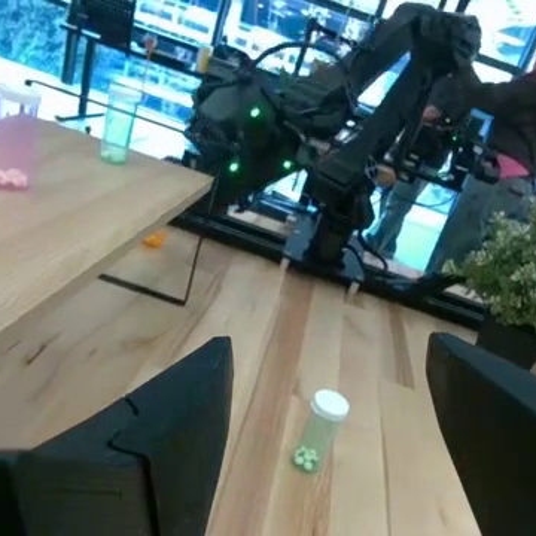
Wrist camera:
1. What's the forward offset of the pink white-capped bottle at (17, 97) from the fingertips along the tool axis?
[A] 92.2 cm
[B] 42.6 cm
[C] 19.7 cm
[C] 19.7 cm
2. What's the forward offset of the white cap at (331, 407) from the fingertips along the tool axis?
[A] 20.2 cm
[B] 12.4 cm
[A] 20.2 cm
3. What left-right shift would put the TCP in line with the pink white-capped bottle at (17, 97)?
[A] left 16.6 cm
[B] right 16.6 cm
[A] left 16.6 cm
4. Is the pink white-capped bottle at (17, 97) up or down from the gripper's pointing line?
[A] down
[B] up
[B] up
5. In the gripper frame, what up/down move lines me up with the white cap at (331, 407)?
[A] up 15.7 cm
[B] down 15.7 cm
[B] down 15.7 cm
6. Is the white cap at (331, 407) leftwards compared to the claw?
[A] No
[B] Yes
[A] No
